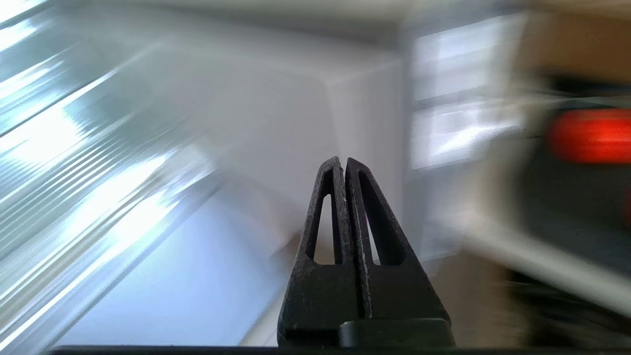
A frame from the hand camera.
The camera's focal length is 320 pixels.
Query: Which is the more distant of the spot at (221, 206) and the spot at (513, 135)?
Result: spot at (221, 206)
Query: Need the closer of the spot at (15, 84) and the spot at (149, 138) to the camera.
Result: spot at (15, 84)
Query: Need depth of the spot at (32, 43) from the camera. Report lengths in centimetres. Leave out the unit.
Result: 50.9
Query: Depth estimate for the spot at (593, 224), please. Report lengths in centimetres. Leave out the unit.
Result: 43.0
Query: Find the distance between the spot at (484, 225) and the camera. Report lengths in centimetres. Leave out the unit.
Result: 44.7
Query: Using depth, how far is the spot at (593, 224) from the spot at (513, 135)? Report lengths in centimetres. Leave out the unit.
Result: 18.3
